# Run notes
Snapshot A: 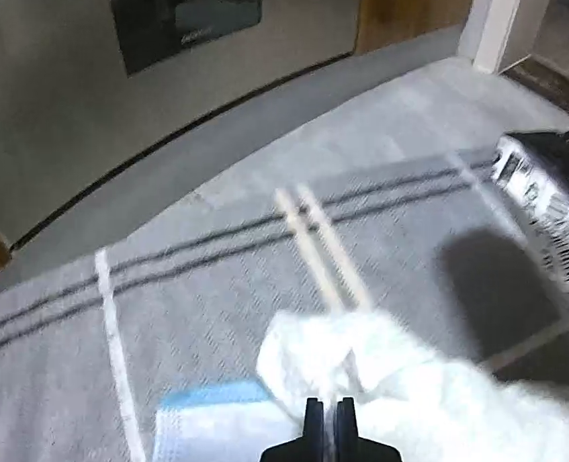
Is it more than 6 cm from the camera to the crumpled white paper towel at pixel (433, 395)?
yes
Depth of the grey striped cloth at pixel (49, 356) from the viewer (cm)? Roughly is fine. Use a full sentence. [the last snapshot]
The camera is separated from the grey striped cloth at pixel (49, 356) by 19 cm.
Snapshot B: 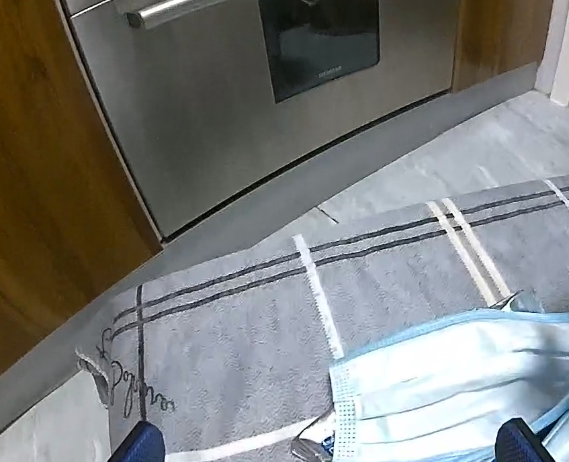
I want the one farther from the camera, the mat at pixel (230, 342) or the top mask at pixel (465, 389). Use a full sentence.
Between the mat at pixel (230, 342) and the top mask at pixel (465, 389), the object deeper in the scene is the mat.
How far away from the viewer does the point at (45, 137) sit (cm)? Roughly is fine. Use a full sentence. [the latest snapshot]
Along the camera's viewing axis, the point at (45, 137) is 36 cm out.
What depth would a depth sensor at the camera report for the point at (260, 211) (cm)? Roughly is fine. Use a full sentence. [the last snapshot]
The point at (260, 211) lies at roughly 62 cm from the camera.
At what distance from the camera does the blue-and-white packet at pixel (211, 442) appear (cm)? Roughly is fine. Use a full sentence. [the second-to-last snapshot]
In camera coordinates, the blue-and-white packet at pixel (211, 442) has a depth of 13 cm.
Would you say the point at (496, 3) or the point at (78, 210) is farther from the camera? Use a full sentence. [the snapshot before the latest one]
Measured from the camera, the farther of the point at (496, 3) and the point at (78, 210) is the point at (496, 3).
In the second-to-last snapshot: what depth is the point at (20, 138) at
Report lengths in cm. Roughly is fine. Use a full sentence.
Along the camera's viewing axis, the point at (20, 138) is 35 cm out.
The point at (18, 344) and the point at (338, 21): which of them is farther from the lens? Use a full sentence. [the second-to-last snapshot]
As for the point at (18, 344) and the point at (338, 21), the farther away is the point at (338, 21).
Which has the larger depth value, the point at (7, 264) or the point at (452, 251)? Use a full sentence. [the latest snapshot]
For the point at (7, 264) versus the point at (452, 251), the deeper object is the point at (7, 264).
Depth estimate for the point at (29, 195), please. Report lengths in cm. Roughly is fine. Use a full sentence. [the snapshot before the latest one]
The depth of the point at (29, 195) is 39 cm.
